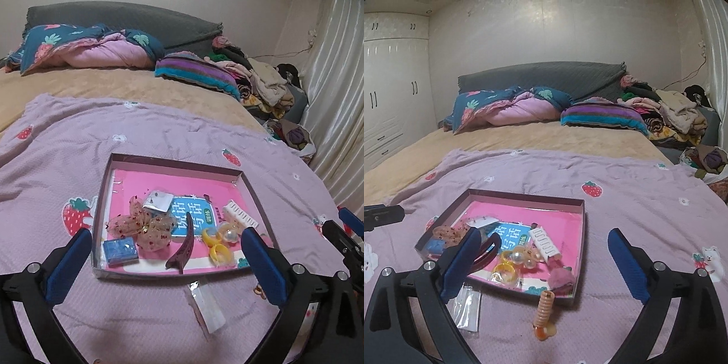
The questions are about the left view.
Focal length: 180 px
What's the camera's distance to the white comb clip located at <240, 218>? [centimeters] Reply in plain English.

The camera sees the white comb clip located at <240, 218> at a depth of 30.8 cm.

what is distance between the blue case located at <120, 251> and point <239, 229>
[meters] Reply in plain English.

The actual distance between the blue case located at <120, 251> and point <239, 229> is close to 0.195 m.

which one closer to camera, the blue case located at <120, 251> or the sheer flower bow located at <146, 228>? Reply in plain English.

Of the blue case located at <120, 251> and the sheer flower bow located at <146, 228>, nearest the camera position is the blue case.

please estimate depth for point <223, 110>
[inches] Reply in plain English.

The range from the camera to point <223, 110> is 33.3 in.

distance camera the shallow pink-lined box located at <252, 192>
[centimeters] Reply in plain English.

The camera is separated from the shallow pink-lined box located at <252, 192> by 38.7 cm.

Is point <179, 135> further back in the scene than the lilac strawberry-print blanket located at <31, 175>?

Yep

